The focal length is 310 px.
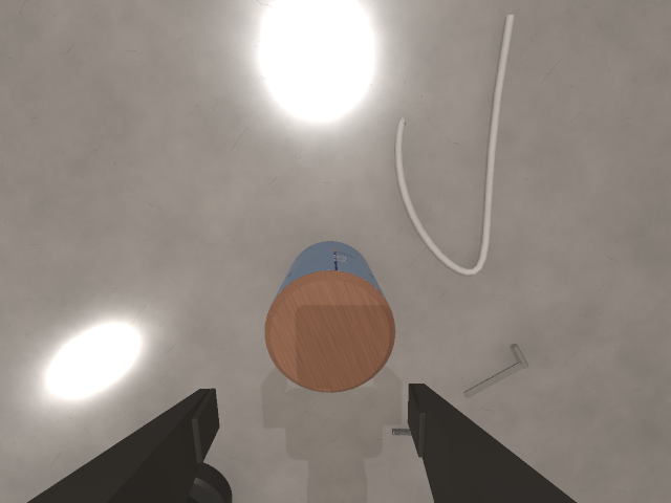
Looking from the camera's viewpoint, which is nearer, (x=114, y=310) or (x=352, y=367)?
(x=352, y=367)

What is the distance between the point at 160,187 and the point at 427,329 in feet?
0.88

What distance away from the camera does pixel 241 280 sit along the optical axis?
0.28m

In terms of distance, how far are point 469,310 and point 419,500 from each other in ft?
0.70

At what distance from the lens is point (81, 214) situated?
26.4cm

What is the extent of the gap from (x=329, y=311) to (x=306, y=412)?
187 mm

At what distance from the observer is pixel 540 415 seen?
0.31 meters

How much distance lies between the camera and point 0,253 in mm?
269

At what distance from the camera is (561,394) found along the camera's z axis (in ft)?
1.00

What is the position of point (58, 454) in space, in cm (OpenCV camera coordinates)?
(-27.6, 20.2, 30.8)

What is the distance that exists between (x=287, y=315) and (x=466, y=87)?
0.748ft

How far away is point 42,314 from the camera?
0.919ft

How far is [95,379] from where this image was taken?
0.962ft

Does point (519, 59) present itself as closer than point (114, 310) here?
Yes

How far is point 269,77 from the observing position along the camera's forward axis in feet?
0.81

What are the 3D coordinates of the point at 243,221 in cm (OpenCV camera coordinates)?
(-7.9, -2.6, 26.7)

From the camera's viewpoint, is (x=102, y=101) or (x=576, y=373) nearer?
(x=102, y=101)
